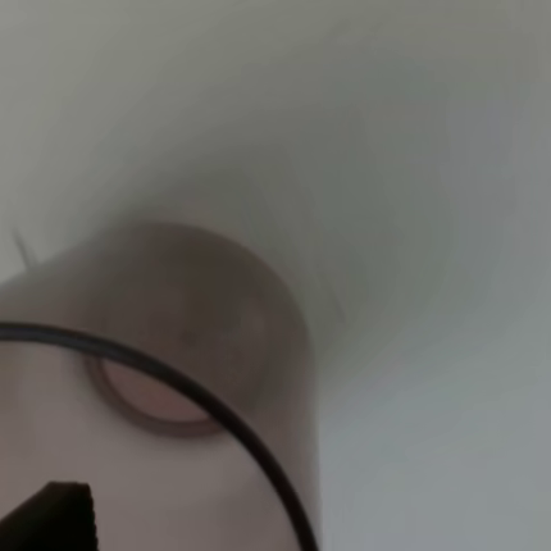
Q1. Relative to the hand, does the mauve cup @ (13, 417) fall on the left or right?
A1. Left.

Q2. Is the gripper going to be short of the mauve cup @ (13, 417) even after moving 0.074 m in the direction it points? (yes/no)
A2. No.

